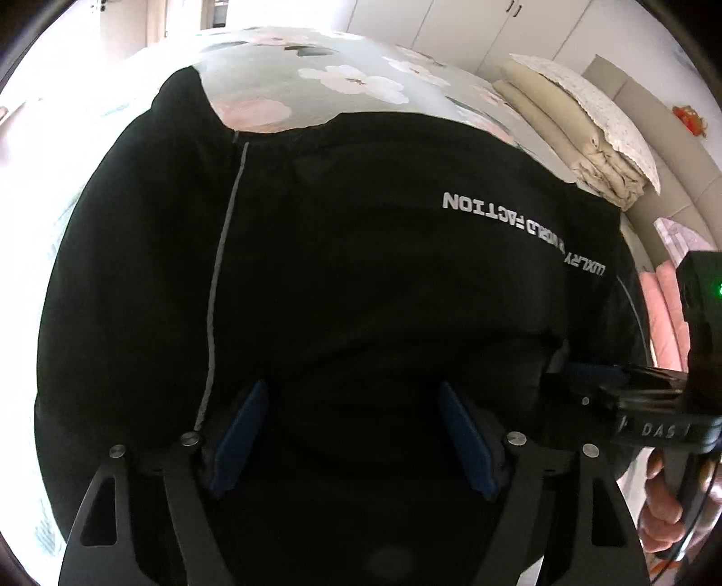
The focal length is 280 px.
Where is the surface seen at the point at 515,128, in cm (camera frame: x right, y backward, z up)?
(44.0, -55.2, 49.0)

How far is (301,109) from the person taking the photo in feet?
0.932

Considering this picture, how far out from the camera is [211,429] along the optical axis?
7.5cm

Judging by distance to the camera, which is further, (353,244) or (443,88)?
(443,88)

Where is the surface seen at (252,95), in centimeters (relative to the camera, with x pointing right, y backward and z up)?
(-14.3, -28.0, 29.0)

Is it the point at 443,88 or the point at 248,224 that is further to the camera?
the point at 443,88

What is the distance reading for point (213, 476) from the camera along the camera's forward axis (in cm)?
5.9

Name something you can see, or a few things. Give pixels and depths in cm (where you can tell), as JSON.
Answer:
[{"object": "floral bedspread", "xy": [289, 67]}, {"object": "flowered bed", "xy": [315, 81], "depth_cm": 34.3}, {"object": "black garment", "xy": [361, 270]}]

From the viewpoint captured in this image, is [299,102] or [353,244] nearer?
[353,244]

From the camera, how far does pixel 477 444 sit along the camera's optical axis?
0.075m

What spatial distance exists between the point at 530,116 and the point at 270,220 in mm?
1070

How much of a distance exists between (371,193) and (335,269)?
3.8 centimetres

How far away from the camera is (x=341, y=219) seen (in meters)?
0.118

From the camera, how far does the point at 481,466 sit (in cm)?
6.8

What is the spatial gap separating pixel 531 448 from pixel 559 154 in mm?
960

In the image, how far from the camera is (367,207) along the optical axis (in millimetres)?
117

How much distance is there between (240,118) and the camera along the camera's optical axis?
249 millimetres

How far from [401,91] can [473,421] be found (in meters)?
0.563
